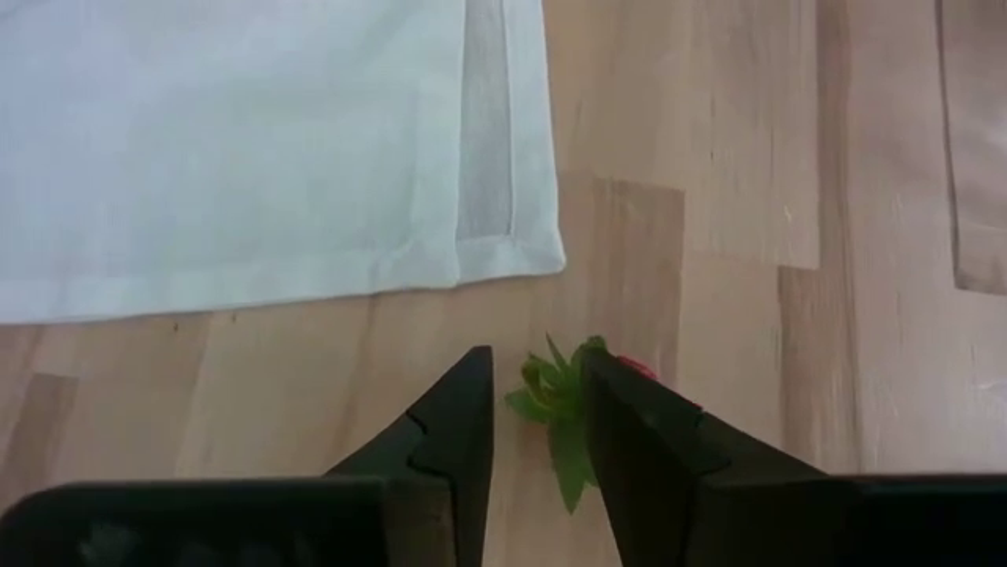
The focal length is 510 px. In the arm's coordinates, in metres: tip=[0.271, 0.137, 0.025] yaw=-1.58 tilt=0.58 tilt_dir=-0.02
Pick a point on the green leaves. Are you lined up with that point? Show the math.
Green leaves: at (542, 391)
Spot straight below the gripper: (536, 377)
Gap right in the picture ≈ 0.001 m
Gap up in the picture ≈ -0.004 m
Picture right, in the arm's axes = (cos(yaw), sin(yaw)) = (cos(-1.58), sin(-1.58)) = (-0.009, -1.000)
Picture up, in the arm's axes = (-sin(yaw), cos(yaw)) = (1.000, -0.009)
Move = gap right · picture right + gap up · picture up = 0.001 · (-0.009, -1.000) + (-0.004) · (1.000, -0.009) = (-0.004, -0.001) m
Target = tip + move = (0.271, 0.137) + (-0.004, -0.001) = (0.267, 0.136) m
Distance to move = √((-0.004)² + (-0.001)²) = 0.004 m
Lined up (within 0.02 m)? 0.004 < 0.02, so yes
